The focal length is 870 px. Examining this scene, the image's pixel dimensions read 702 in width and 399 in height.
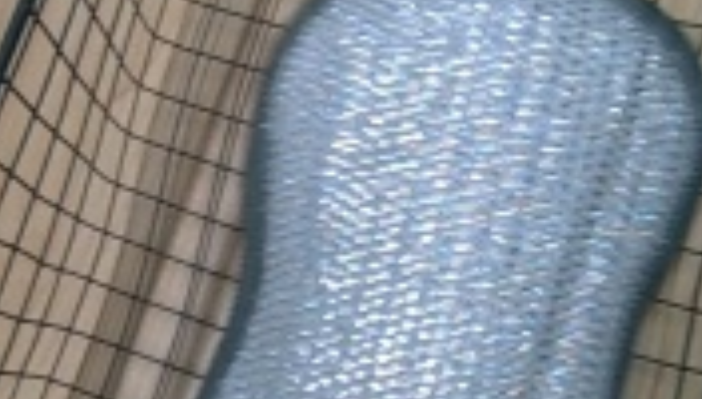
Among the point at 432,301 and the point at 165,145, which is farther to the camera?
the point at 165,145

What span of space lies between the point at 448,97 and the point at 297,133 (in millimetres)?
34

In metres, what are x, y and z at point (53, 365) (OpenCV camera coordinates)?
(-0.079, 0.044, 0.220)

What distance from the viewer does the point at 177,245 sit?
225mm

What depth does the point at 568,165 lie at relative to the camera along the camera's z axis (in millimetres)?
193

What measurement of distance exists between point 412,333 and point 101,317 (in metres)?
0.087

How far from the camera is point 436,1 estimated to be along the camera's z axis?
204 millimetres

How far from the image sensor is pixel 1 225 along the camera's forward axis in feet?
0.748

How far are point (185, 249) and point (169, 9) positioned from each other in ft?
0.225

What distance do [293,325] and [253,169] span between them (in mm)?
38

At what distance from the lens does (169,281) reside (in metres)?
0.223

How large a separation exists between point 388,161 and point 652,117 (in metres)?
0.055

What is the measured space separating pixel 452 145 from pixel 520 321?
0.133 ft

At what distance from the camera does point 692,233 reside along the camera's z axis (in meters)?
0.216

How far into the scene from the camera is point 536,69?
0.652ft

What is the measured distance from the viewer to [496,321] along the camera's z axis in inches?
7.30

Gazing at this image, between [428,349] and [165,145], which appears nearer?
[428,349]

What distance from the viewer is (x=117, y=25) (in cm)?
24.1

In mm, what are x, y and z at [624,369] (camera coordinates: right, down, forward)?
(56, 36, 186)

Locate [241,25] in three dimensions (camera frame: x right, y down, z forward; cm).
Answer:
(-3.1, -4.7, 24.0)
